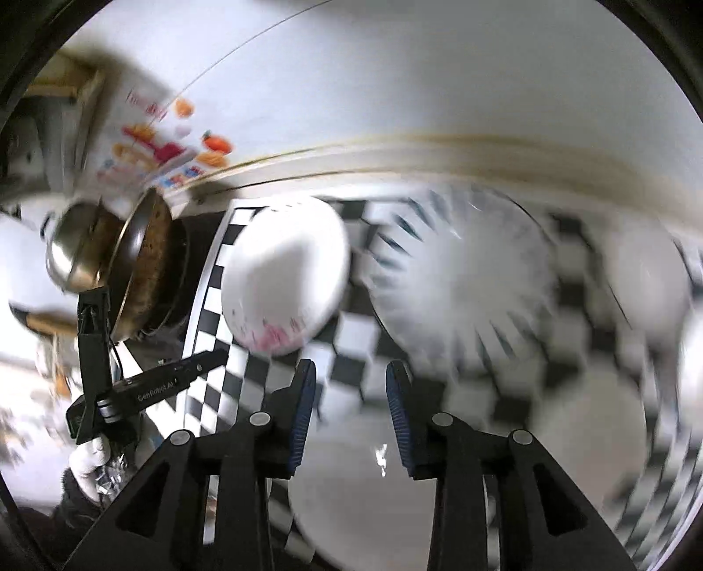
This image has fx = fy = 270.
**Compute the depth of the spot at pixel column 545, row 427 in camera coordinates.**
~18.4 cm

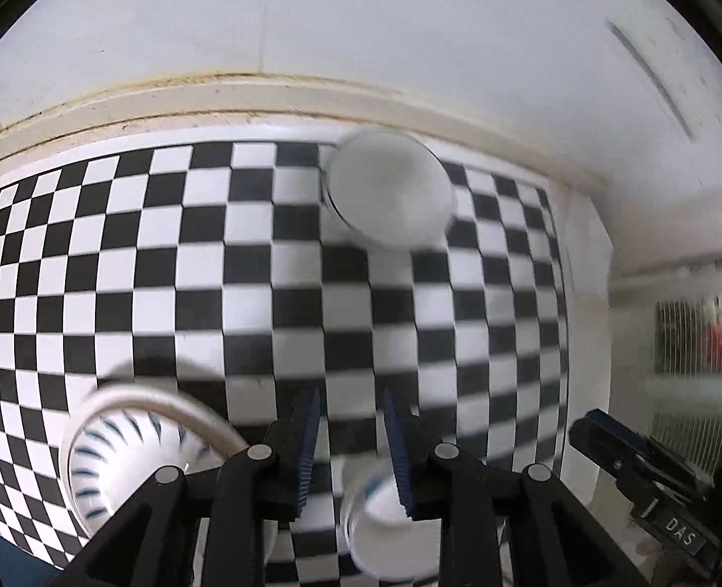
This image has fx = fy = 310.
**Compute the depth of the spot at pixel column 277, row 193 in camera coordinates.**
~26.7 cm

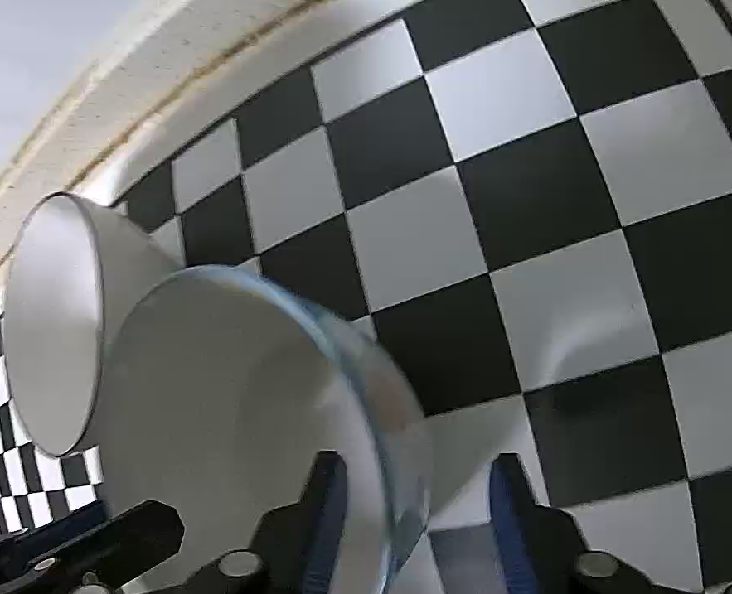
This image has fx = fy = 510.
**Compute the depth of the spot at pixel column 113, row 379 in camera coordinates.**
~15.9 cm

